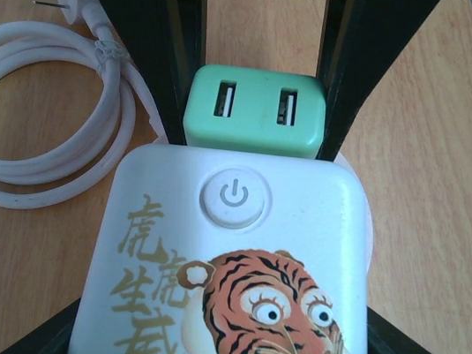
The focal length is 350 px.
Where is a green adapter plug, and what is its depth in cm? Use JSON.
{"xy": [246, 109], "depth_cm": 9.7}
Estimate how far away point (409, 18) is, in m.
0.077
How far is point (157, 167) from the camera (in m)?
0.076
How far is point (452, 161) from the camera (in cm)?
17.4
